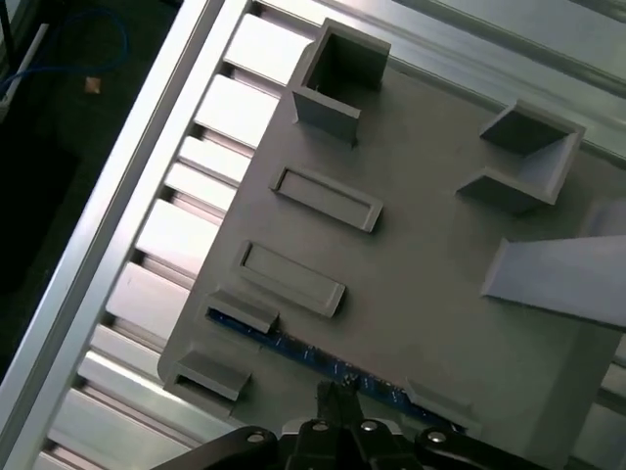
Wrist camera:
Q: Could you estimate how far the point at (25, 28) is from the camera?
A: Close to 95.0 cm.
Q: How far does the point at (518, 117) lie from the point of view of this shot?
A: Somewhere near 17.4 cm.
Q: Which is at less depth: the point at (605, 429) or the point at (81, 137)?
A: Looks like the point at (605, 429).
Q: Give me the range from the camera to the point at (198, 267).
A: 21.9 cm.
Q: What's the distance from my viewpoint to the point at (117, 110)?
A: Depth: 107.0 cm.
Q: Looking at this photo, what's the depth of the point at (222, 80)?
A: 22.3 cm from the camera.
